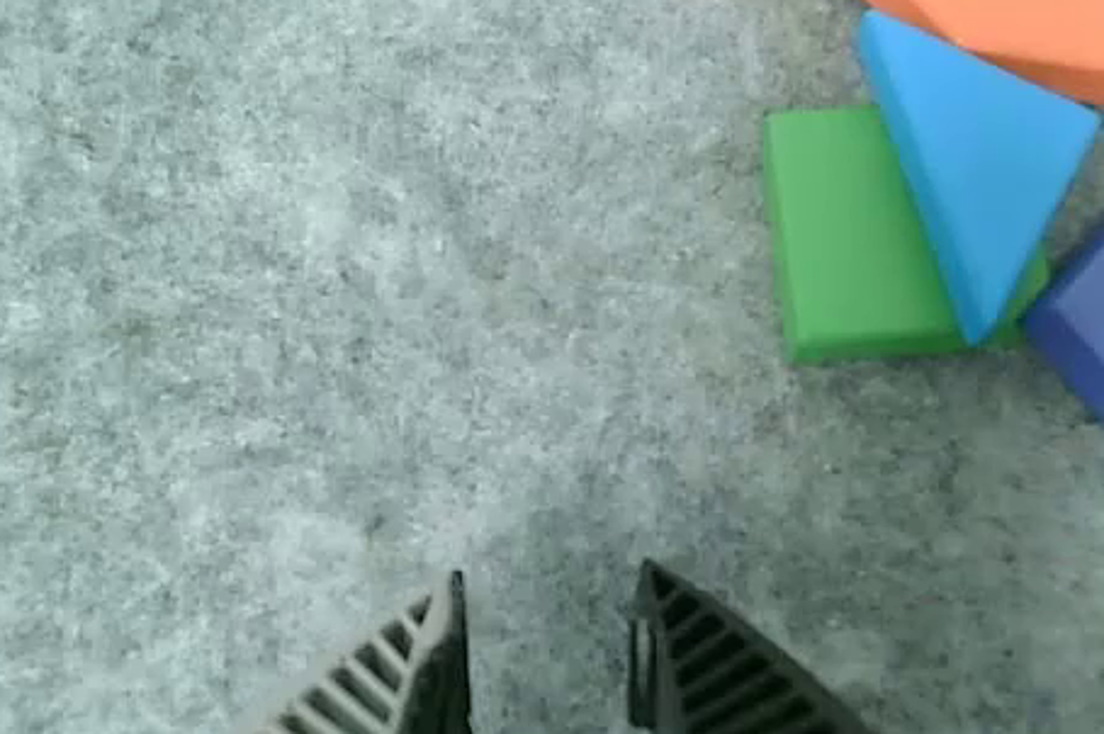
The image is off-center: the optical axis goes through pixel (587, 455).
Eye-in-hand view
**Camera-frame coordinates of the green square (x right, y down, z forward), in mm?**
(34, -31, 143)

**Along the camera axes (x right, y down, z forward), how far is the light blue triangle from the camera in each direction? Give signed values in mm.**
(49, -42, 137)

